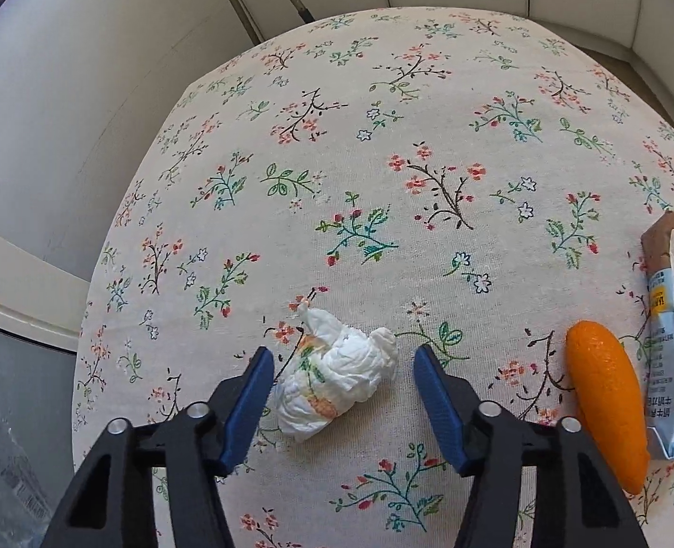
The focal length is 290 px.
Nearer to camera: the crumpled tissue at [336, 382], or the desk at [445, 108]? crumpled tissue
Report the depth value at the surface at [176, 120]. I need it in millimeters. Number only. 277
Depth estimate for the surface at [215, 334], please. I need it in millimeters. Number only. 154
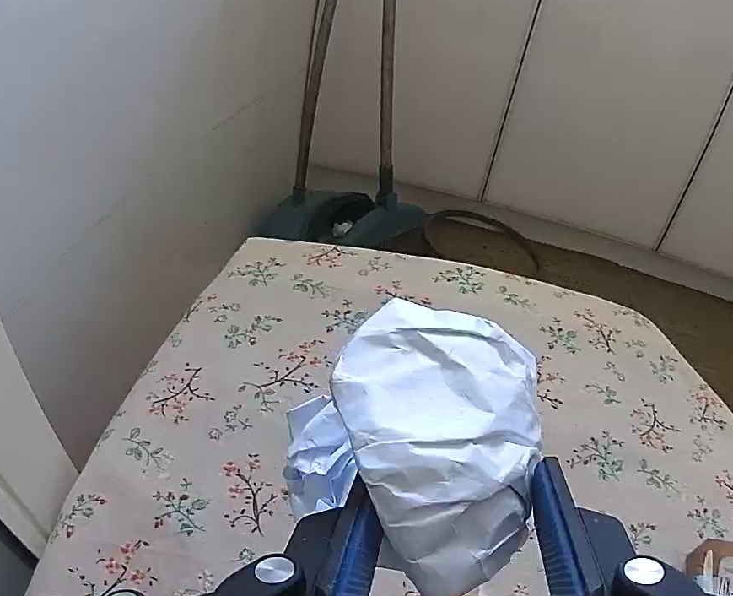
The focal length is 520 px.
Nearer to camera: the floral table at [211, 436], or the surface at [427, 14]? floral table at [211, 436]
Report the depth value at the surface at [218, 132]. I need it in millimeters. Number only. 705
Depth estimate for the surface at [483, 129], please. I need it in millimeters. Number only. 958
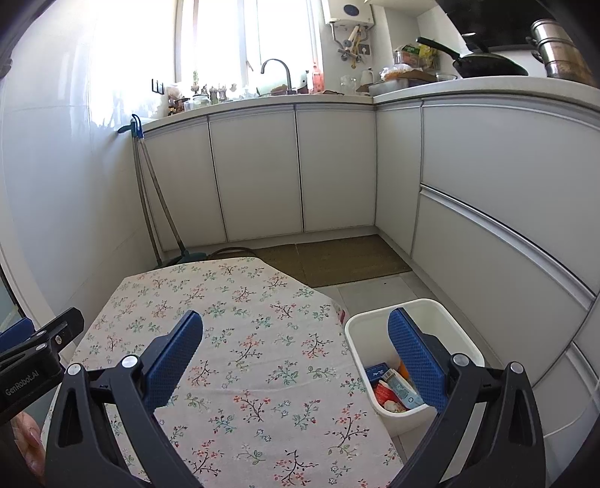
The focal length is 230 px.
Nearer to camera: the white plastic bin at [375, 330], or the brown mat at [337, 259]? white plastic bin
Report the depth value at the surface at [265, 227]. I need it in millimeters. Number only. 1176
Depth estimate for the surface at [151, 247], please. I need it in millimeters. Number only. 1009
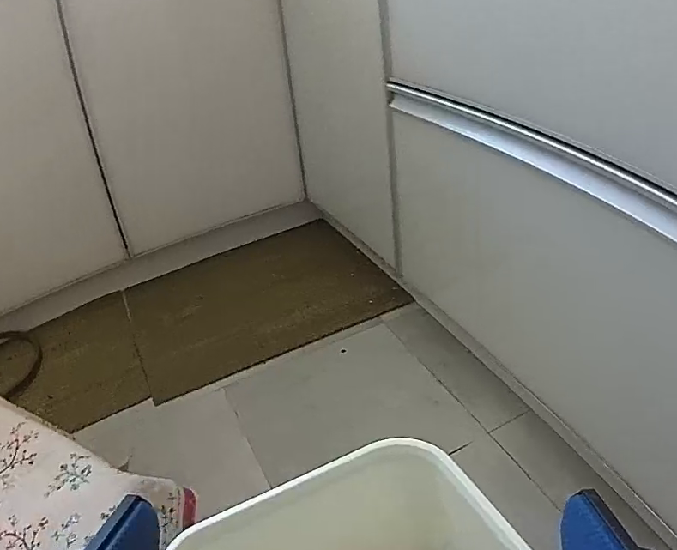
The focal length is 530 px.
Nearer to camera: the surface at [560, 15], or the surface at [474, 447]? surface at [560, 15]
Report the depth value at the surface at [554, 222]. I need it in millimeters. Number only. 498
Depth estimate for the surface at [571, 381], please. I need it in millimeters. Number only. 543
